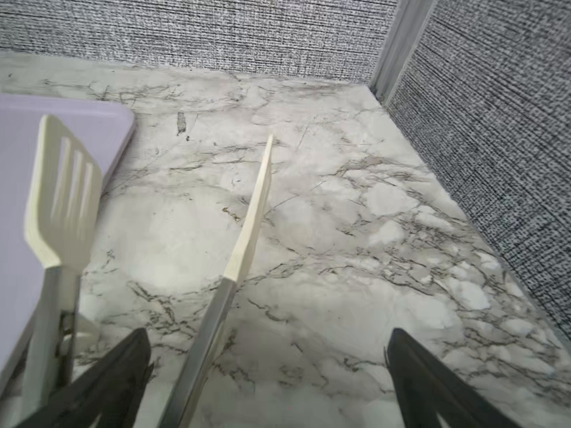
Report the depth value at point (171, 154). Answer in meters. Use a full sentence.
=> Point (171, 154) sits 0.23 m from the camera.
what depth is point (418, 62) at
Answer in meters. Use a full sentence.
=> The estimated depth of point (418, 62) from the camera is 0.39 m.
Could you tell me how far apart point (216, 257) and point (520, 65) really are? Answer in meters. Use a full sentence.
=> Going straight from point (216, 257) to point (520, 65) covers 0.36 m.
When you look at this photo, can you tell me which of the two, point (216, 257) or point (520, 65), is positioned farther away from the camera that took it? Use a full sentence.
=> From the camera's viewpoint, the farther of point (216, 257) and point (520, 65) is point (520, 65).
